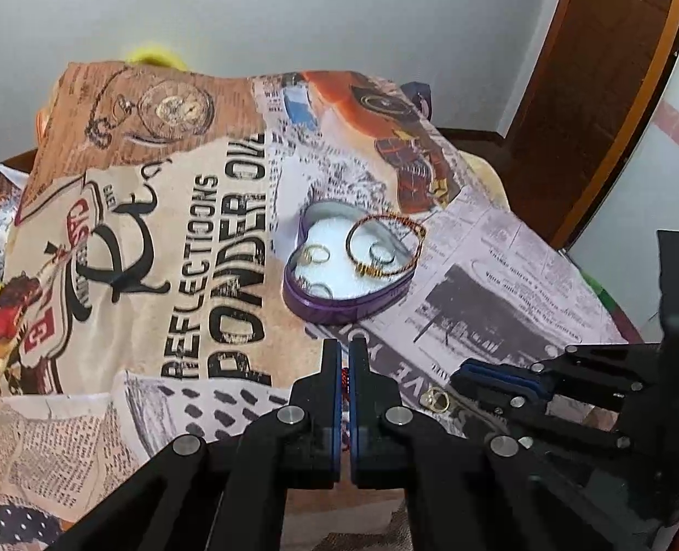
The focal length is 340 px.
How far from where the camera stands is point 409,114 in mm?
633

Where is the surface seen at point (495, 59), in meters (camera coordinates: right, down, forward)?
(0.913, -1.258, 1.518)

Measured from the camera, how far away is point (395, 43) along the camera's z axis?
4.208ft

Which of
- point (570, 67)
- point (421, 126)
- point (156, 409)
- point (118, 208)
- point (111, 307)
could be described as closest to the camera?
point (156, 409)

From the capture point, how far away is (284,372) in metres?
0.211

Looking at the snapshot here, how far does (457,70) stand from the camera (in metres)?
1.517

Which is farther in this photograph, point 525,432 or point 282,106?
point 282,106

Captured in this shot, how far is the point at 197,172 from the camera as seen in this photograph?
0.980 ft

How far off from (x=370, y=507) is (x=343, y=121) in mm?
577

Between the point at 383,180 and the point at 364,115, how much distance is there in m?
0.290

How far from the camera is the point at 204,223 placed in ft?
0.896

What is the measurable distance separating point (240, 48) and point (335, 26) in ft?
1.352

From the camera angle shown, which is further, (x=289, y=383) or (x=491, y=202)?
(x=491, y=202)

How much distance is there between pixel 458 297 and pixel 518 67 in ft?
7.010

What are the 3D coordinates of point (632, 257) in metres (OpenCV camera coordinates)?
(1.035, -0.053, 0.856)

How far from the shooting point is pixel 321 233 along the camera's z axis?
278mm

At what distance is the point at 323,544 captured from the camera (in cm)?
11.9

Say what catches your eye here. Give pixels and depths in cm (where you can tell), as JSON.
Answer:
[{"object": "printed newspaper-pattern cloth", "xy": [214, 261], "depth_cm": 24.8}, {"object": "wooden door", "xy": [615, 48]}, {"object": "thin reddish-gold bangle", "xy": [416, 228]}, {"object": "purple heart-shaped tin", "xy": [346, 307], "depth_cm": 23.4}, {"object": "small gold ring", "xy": [436, 398]}]
